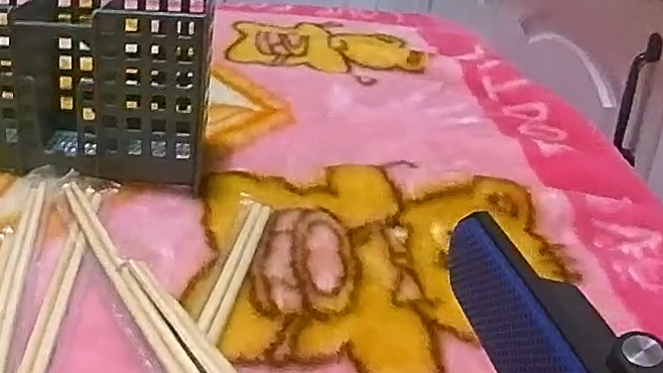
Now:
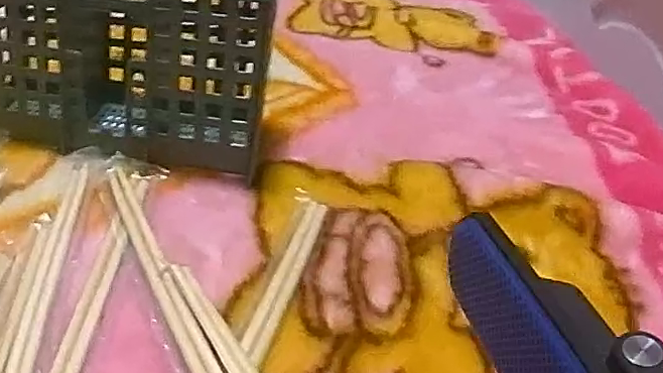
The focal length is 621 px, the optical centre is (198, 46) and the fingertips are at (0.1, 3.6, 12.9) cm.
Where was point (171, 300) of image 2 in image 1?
[131, 292]
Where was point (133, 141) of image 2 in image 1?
[86, 159]
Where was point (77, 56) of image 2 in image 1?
[30, 82]
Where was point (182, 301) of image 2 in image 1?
[142, 292]
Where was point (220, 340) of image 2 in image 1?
[180, 323]
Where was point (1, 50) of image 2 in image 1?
out of view
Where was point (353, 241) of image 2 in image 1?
[296, 235]
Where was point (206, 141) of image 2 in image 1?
[153, 155]
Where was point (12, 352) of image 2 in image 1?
out of view
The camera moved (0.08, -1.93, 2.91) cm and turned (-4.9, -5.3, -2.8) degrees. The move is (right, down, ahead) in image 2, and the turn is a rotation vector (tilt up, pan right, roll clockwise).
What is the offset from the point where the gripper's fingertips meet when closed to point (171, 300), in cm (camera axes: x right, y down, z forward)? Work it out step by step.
In image 1: (131, 292)
Lens distortion: large, but it mostly cancels out here
With the camera's turn undone = (131, 292) rotated by (4.9, 5.3, 2.8) degrees = (180, 229)
Shift in y = 229 - 300 = -71 px
Pixels from centre = 229 - 46 = 183 px
Depth = (focal length · move down - pixels from centre · move ahead) / shift = (621 · (-1.93) - 183 · 2.91) / (-71) = (-1198.53 - 532.53) / (-71) = -1731.06 / (-71) = 24.4 cm
Right of the camera ≈ -1.1 cm
Down from the camera ≈ 10.6 cm
Offset = (right, down, depth) - fingertips = (-1.1, 10.6, 24.4) - (0.1, 3.6, 12.9) = (-1.2, 7.0, 11.5) cm
If I closed now, would that point be between the fingertips? no
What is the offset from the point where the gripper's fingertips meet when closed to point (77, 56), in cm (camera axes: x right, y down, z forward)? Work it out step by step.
In image 1: (30, 82)
Lens distortion: small
With the camera's turn undone = (30, 82) rotated by (4.9, 5.3, 2.8) degrees = (90, 22)
Shift in y = 22 - 56 = -34 px
Pixels from centre = 22 - 46 = -24 px
Depth = (focal length · move down - pixels from centre · move ahead) / shift = (621 · (-1.93) - (-24) · 2.91) / (-34) = (-1198.53 - (-69.84)) / (-34) = -1128.69 / (-34) = 33.2 cm
Right of the camera = (x - centre x) · depth / focal length = (77 - 198) · 33.2 / 621 = -6.5 cm
Down from the camera = (y - centre y) · depth / focal length = (56 - 46) · 33.2 / 621 = 0.5 cm
Offset = (right, down, depth) - fingertips = (-6.5, 0.5, 33.2) - (0.1, 3.6, 12.9) = (-6.6, -3.1, 20.3) cm
If I closed now, would that point be between the fingertips? no
